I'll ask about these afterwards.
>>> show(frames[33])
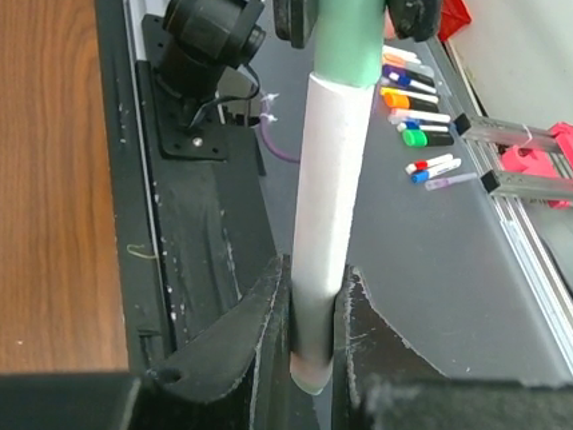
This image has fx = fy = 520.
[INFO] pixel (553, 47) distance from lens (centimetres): 235.4
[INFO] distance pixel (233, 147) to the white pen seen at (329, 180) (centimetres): 47.4
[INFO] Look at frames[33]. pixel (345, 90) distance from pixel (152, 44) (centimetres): 54.1
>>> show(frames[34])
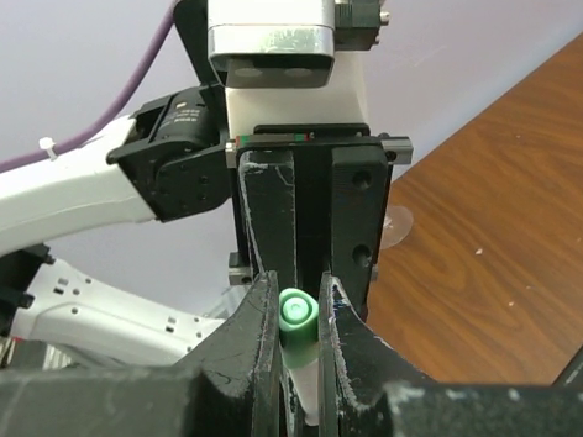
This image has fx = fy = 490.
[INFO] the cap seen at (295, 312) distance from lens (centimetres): 11.9
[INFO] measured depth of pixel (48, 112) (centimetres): 61.9
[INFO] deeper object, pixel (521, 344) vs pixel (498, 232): pixel (498, 232)
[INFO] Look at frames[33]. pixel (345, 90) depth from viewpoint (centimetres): 9.1
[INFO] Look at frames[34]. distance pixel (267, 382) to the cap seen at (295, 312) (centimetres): 4.8
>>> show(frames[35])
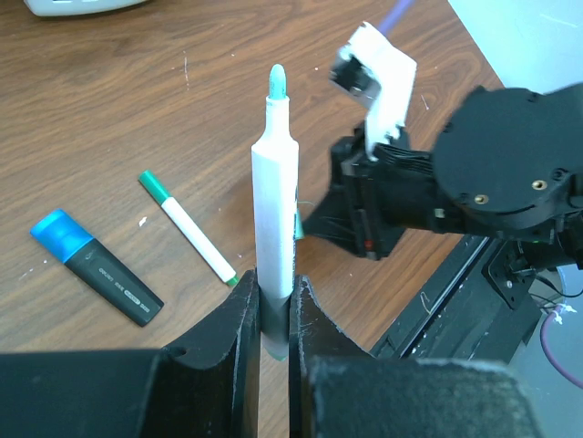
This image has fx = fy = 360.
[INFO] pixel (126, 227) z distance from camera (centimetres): 28.8
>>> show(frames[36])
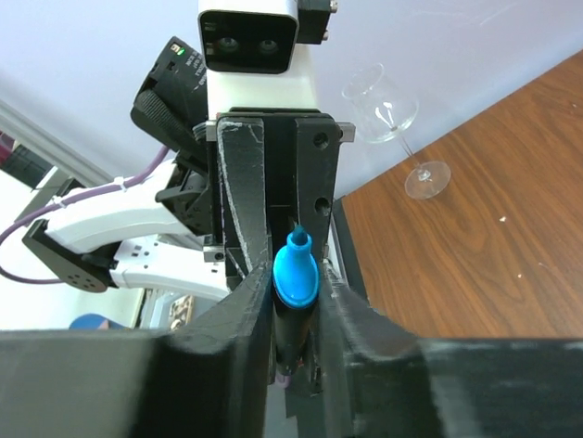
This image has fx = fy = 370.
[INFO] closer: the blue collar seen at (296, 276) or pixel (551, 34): blue collar seen at (296, 276)
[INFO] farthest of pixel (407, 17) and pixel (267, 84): pixel (407, 17)
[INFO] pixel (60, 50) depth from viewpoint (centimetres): 55.5
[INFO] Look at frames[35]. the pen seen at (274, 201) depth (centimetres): 9.6
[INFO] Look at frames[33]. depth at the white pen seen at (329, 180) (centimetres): 10.3
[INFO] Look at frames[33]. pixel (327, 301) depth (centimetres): 12.3
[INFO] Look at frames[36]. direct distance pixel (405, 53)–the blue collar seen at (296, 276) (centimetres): 57.3
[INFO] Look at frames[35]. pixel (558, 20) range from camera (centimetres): 58.0
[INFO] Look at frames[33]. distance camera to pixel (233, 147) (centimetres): 56.8
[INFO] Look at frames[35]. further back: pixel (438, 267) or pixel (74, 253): pixel (438, 267)
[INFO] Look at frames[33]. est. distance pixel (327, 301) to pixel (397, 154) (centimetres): 61.7
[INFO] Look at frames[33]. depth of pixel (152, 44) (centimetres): 58.1
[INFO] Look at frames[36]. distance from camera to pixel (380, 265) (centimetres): 56.9
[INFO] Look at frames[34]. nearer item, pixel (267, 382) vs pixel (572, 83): pixel (267, 382)
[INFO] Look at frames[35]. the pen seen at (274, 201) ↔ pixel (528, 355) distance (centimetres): 50.7
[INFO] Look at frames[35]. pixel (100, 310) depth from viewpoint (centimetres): 26.4
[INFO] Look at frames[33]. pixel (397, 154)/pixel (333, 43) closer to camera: pixel (333, 43)
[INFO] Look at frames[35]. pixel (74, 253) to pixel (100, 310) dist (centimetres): 4.7
